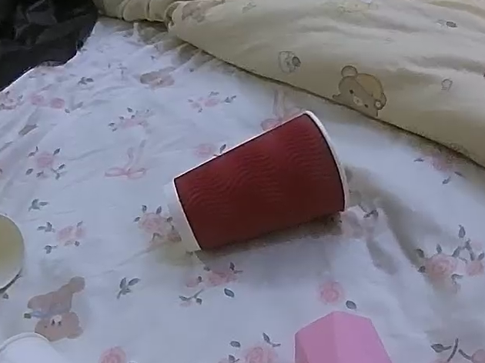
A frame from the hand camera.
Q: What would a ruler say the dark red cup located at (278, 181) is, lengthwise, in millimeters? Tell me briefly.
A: Physically, the dark red cup located at (278, 181) is about 131 millimeters in length.
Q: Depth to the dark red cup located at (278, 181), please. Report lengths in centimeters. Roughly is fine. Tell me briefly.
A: Looking through the camera, the dark red cup located at (278, 181) is about 34 centimeters away.
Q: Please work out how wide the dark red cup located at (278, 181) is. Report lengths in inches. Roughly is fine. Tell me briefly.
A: The dark red cup located at (278, 181) has a width of 3 inches.
